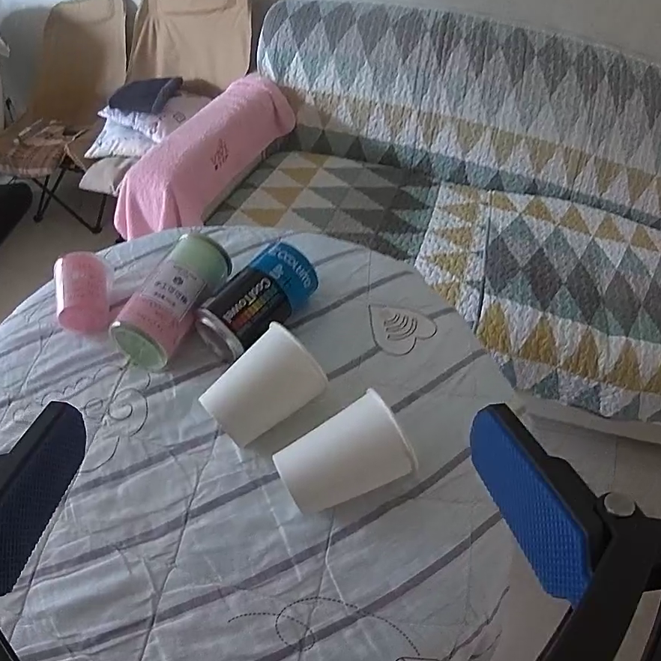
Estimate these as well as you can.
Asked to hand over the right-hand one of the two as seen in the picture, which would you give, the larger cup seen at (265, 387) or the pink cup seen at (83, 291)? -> The larger cup.
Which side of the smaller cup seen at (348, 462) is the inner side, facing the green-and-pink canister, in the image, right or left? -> Left.
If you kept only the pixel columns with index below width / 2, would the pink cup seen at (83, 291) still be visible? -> Yes.
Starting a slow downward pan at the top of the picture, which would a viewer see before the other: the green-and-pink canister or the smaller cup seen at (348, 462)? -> The green-and-pink canister.
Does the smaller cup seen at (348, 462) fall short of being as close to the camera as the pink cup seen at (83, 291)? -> No.
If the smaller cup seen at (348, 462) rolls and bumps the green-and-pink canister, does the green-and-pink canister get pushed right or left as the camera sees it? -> Left.
